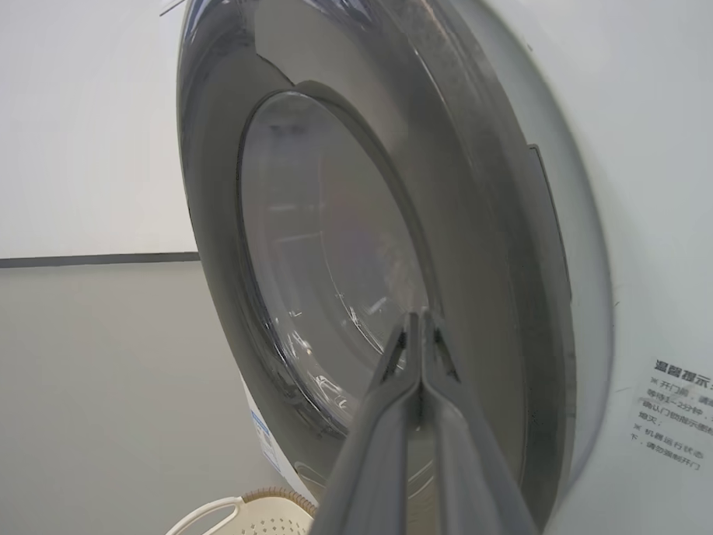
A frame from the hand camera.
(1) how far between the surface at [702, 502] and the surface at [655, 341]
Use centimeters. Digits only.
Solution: 6.5
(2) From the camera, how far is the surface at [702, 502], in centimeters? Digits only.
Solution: 12.3
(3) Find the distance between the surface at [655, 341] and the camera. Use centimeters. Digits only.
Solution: 12.1
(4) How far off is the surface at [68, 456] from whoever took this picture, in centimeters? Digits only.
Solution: 75.6
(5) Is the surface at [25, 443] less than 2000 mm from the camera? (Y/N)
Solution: Y
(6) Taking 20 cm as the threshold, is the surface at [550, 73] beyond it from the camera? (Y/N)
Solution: N
